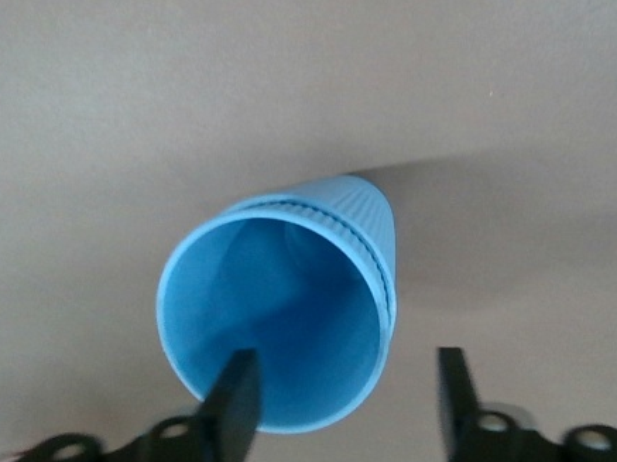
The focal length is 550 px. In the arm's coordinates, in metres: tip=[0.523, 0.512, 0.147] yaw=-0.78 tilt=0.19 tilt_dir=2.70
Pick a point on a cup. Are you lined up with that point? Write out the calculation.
Cup: at (287, 277)
Where the gripper would land: (362, 338)
Gap right in the picture ≈ -0.053 m
Gap up in the picture ≈ -0.009 m (measured in the arm's xy plane; from this camera angle, the point appears above the landing spot)
Picture right, in the arm's axes = (cos(yaw), sin(yaw)) = (cos(-0.78), sin(-0.78)) = (0.711, -0.703)
Picture up, in the arm's axes = (-sin(yaw), cos(yaw)) = (0.703, 0.711)
Move = gap right × picture right + gap up × picture up = -0.053 × (0.711, -0.703) + (-0.009) × (0.703, 0.711) = (-0.044, 0.031) m
Target = tip + move = (0.523, 0.512) + (-0.044, 0.031) = (0.479, 0.543) m
Length of the move = √((-0.044)² + 0.031²) = 0.054 m
Lined up (within 0.02 m)? 0.054 ≥ 0.02, so no
